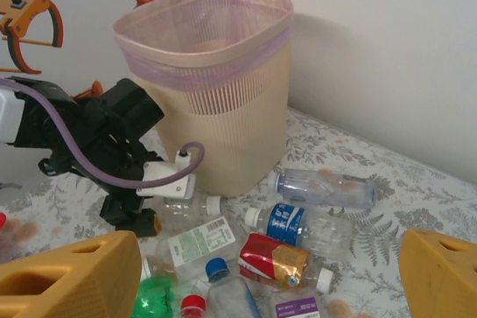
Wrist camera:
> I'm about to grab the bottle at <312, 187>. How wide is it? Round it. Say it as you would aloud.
Five centimetres
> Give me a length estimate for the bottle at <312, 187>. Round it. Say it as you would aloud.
Eighteen centimetres
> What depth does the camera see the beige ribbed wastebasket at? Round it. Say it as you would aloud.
Sixty-seven centimetres
